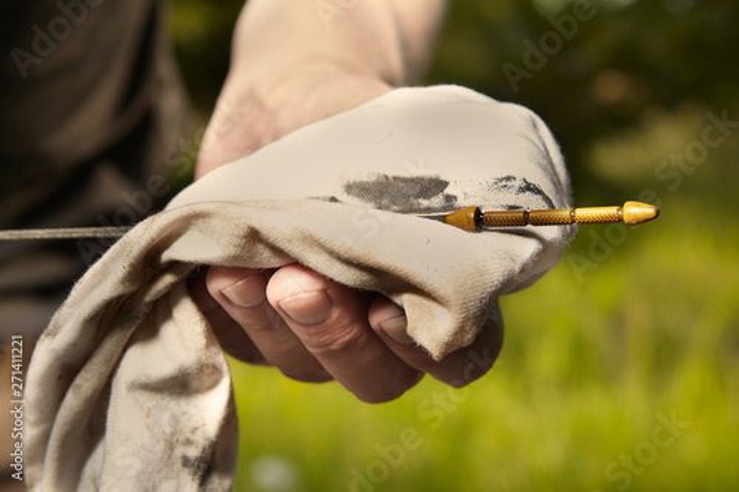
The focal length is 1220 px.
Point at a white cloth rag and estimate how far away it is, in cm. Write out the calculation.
Pixel: (278, 214)
Edges: (25, 441), (544, 126)
Span in pixels = sqrt((544 - 25)^2 + (441 - 126)^2) = 607 px
True span ≈ 15.5 cm
Distance = focal length * true span / span in pixels = 1220 * 15.5 / 607 = 31.2 cm
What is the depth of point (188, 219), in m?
0.299
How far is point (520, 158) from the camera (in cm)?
30.9
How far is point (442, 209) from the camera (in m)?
0.301
